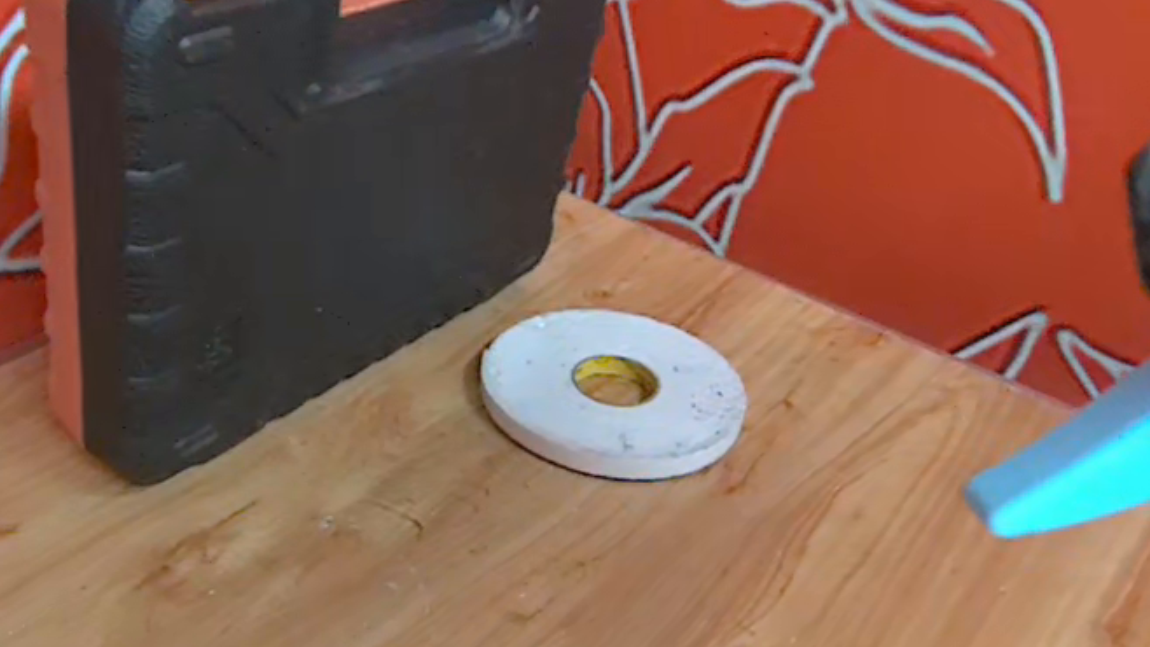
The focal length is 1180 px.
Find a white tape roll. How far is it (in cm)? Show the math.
Position in the image: (607, 390)
Edges: (481, 368), (743, 420)
Size in pixels = sqrt((743 - 481)^2 + (420 - 368)^2) = 267 px
True size ≈ 12.2 cm
Depth = focal length * true size / size in pixels = 1180 * 12.2 / 267 = 53.9 cm
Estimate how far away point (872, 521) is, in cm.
49.9
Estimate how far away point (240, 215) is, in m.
0.414
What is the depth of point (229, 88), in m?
0.380
